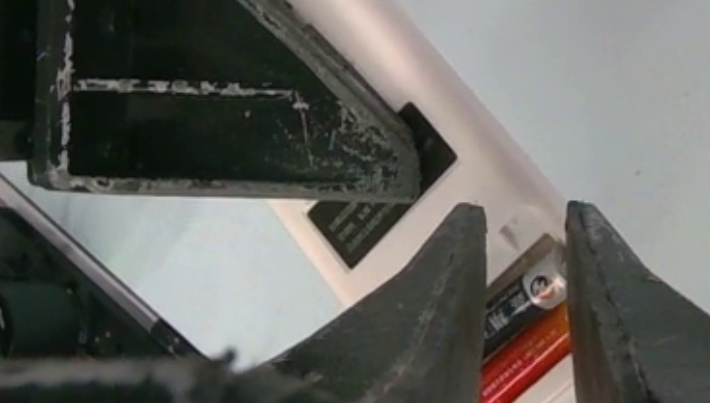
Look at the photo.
What is the distance between the camera and the dark battery at (529,294) in cm? Digits only. 16.9
I'd like the distance from the camera to the point at (510,6). Report lengths in cm. Digits only. 46.6
How far does the point at (645,371) lie from the point of view of this shot in cm? Digits only. 7.2
Along the viewing direction, how far away is the point at (168,321) in cm? Digits only. 56.5
Which is nearer to us in this shot, the orange-red battery at (523,361) or the point at (132,249)? orange-red battery at (523,361)
Has the point at (616,295) got more than 4.4 cm of space between it and the camera? Write 1 for yes and 0 for no. 1
